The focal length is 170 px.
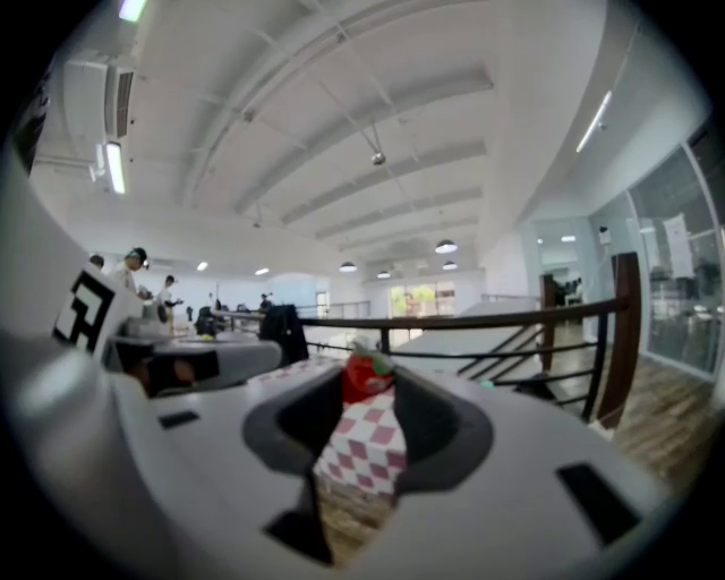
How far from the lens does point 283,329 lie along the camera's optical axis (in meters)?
1.203

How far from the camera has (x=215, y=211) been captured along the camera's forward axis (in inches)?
138.49

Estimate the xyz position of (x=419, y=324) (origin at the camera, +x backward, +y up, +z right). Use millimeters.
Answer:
(-973, -225, 318)

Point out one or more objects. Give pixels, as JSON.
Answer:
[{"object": "red strawberry", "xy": [365, 376]}]

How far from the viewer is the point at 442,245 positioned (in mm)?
3929

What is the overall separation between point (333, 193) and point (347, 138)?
187.7cm

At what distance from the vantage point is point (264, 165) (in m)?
2.580

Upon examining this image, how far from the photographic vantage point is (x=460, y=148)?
2.501 metres

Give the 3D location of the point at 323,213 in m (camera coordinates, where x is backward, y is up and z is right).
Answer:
(-4.810, 2.184, -1.268)

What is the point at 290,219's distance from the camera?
475.7 cm

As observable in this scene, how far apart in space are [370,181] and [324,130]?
159.8cm

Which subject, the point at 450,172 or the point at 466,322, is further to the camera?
the point at 450,172

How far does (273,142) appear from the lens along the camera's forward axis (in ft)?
6.898

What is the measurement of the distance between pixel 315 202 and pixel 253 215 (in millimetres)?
1867

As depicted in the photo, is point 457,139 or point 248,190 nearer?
point 457,139

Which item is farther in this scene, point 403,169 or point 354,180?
point 354,180

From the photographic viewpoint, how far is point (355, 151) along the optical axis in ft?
8.795

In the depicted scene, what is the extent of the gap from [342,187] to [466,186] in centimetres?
309.2
